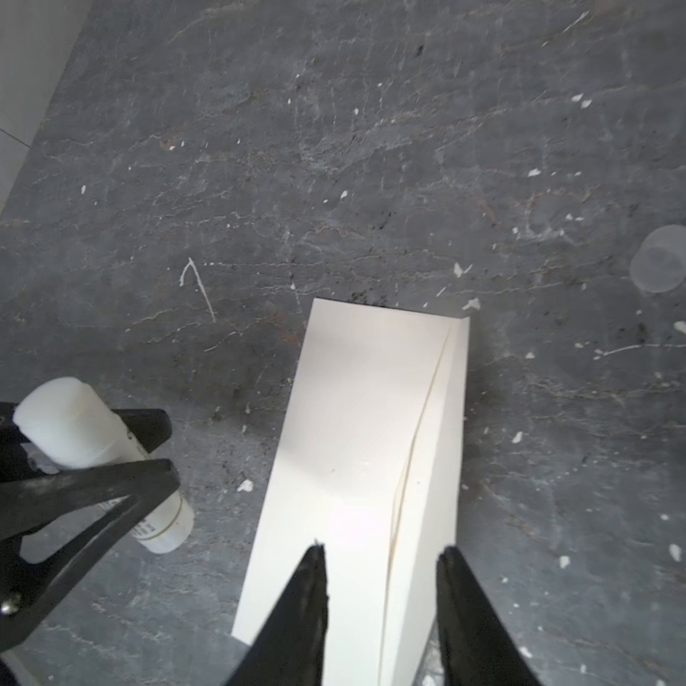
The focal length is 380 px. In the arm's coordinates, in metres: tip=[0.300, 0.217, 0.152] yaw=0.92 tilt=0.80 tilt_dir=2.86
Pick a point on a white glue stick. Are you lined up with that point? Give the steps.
White glue stick: pixel (66, 420)
Spot straight below the gripper: (463, 500)
Error right in the image ≈ -0.116 m
Error up in the image ≈ 0.036 m
Image right, in the arm's axes = (cos(yaw), sin(yaw)) = (cos(0.92), sin(0.92)) = (0.606, 0.796)
Image up, in the arm's axes = (-sin(yaw), cos(yaw)) = (-0.796, 0.606)
Move = error right * image right + error up * image up = -0.116 * (0.606, 0.796) + 0.036 * (-0.796, 0.606) = (-0.099, -0.071) m
Target = tip + move = (0.300, 0.217) + (-0.099, -0.071) = (0.201, 0.146) m
Distance to move = sqrt((-0.099)^2 + (-0.071)^2) = 0.122 m
Lined up (within 0.02 m)? 0.122 >= 0.02, so no
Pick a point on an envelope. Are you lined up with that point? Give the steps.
Envelope: pixel (363, 489)
Spot straight below the gripper: (463, 500)
Error right in the image ≈ -0.063 m
Error up in the image ≈ 0.005 m
Image right, in the arm's axes = (cos(yaw), sin(yaw)) = (cos(0.92), sin(0.92)) = (0.606, 0.796)
Image up, in the arm's axes = (-sin(yaw), cos(yaw)) = (-0.796, 0.606)
Move = error right * image right + error up * image up = -0.063 * (0.606, 0.796) + 0.005 * (-0.796, 0.606) = (-0.042, -0.047) m
Target = tip + move = (0.300, 0.217) + (-0.042, -0.047) = (0.258, 0.170) m
Distance to move = sqrt((-0.042)^2 + (-0.047)^2) = 0.063 m
Lined up (within 0.02 m)? 0.063 >= 0.02, so no
